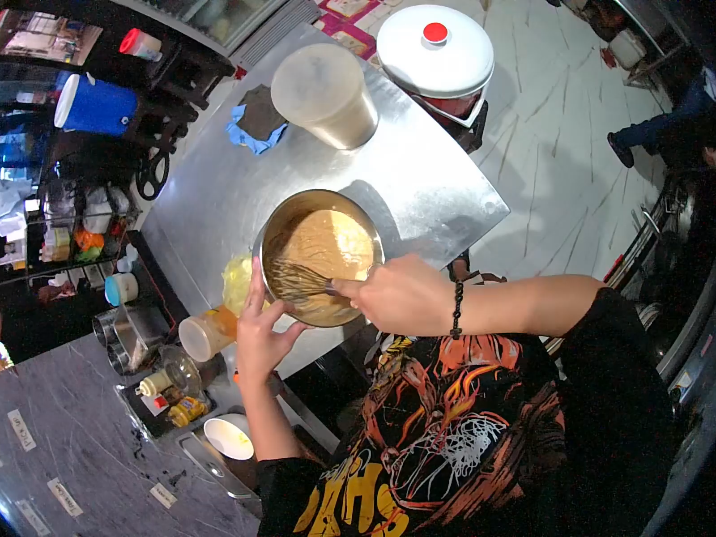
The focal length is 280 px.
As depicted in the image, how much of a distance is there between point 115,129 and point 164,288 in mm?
1710

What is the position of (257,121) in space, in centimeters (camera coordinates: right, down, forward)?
(-21.8, -32.6, 51.4)

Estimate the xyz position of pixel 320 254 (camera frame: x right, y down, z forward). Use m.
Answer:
(-0.068, -0.024, 0.490)

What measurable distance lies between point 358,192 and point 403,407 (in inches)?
15.39

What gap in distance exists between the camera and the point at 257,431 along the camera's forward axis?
1.094 feet

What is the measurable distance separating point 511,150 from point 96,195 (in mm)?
2661

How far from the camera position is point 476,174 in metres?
0.457

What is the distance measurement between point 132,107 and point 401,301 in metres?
2.307

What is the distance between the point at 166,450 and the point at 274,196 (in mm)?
892

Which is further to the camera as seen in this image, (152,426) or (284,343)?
(152,426)

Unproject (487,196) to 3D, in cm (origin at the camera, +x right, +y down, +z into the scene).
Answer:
(24.7, -13.1, 46.5)

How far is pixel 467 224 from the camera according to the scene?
0.484 meters

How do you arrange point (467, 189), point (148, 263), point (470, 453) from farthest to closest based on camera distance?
1. point (148, 263)
2. point (467, 189)
3. point (470, 453)

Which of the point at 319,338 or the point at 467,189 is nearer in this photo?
the point at 467,189

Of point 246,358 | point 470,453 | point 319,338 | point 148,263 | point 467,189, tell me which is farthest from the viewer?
point 148,263

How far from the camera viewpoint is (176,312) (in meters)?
0.702

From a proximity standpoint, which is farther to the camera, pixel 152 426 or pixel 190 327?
pixel 152 426

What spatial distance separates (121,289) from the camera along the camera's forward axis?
2.085 feet

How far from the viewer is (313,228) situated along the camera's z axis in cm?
48.2

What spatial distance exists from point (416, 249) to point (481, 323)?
11.44 inches

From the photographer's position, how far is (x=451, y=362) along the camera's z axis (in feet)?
1.067

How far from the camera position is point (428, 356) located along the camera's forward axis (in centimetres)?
36.5

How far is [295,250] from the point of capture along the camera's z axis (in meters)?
0.503
